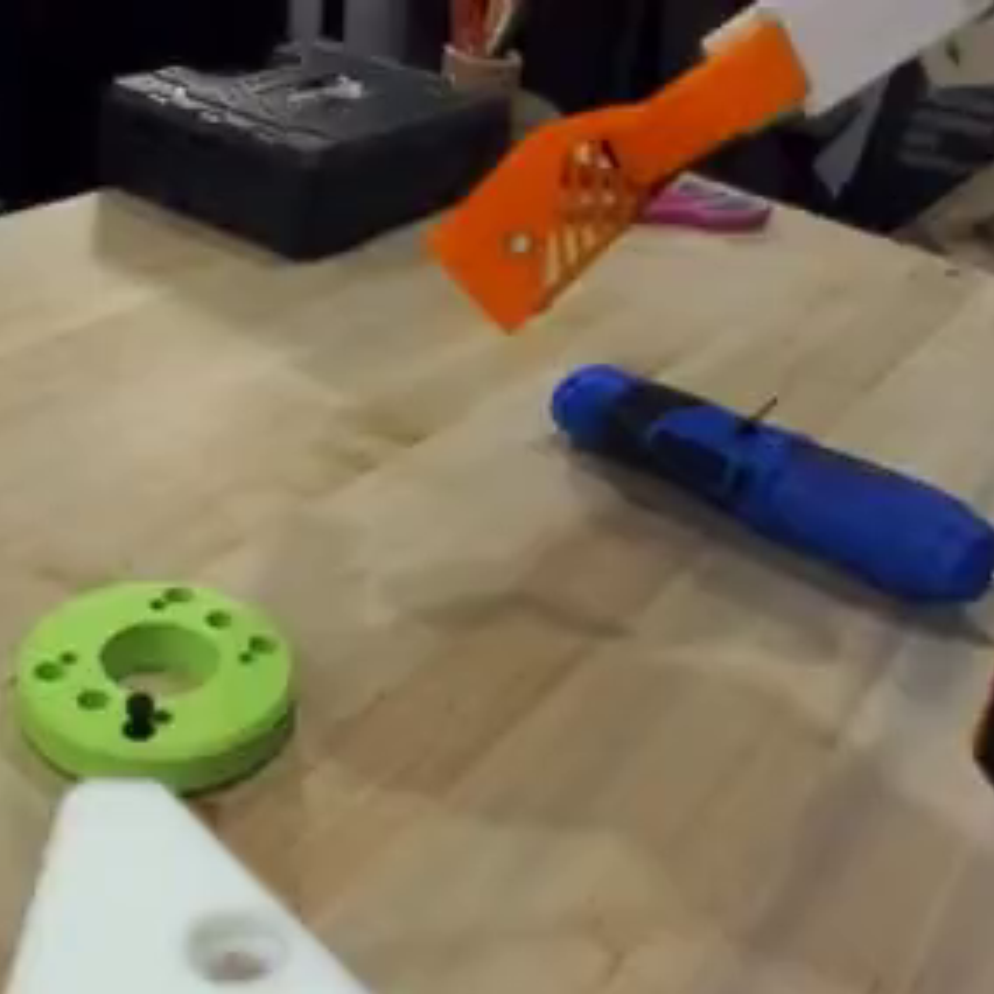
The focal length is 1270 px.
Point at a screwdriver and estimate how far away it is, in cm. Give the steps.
Pixel: (813, 495)
Opposite edges: (780, 540), (822, 448)
Span in the image = √((822 - 780)² + (540 - 448)²) = 101 px
Actual span ≈ 4.2 cm
Depth = focal length × actual span / span in the image = 1270 × 4.2 / 101 = 52.8 cm
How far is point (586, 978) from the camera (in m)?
0.357
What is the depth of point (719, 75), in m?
0.336
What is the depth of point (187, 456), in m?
0.551
